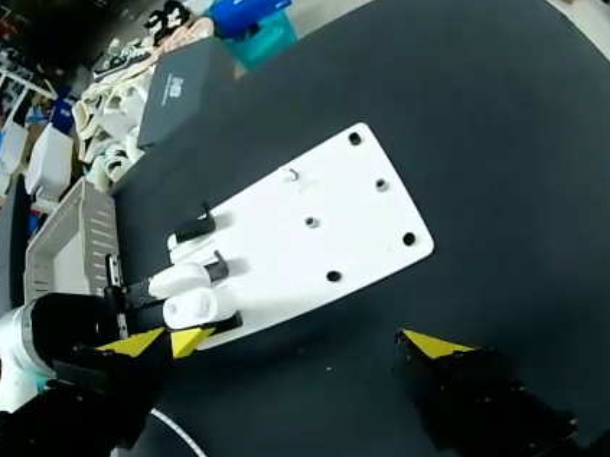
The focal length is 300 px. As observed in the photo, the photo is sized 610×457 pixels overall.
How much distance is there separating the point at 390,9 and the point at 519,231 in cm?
34.4

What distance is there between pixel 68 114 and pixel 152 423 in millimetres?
3355

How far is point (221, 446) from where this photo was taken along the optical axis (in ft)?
1.010

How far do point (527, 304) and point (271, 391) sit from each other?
0.279 metres

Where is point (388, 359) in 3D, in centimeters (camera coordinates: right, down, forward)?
(8.2, 12.6, 26.6)

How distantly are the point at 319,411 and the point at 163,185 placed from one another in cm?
38.3

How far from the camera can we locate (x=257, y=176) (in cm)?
36.4

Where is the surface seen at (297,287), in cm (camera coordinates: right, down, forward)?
(-0.7, 6.1, 30.8)

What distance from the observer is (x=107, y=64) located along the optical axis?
0.940m

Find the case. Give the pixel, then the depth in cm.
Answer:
[188, 294], 19.0 cm

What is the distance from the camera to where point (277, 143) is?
0.363 meters

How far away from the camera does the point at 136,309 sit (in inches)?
8.61

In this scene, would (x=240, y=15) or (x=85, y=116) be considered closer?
(x=85, y=116)

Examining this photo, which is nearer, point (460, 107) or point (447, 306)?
point (447, 306)

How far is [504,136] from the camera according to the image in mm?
261

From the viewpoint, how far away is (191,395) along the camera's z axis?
1.112ft

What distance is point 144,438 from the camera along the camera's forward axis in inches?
13.97

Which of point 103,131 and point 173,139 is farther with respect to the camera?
point 103,131
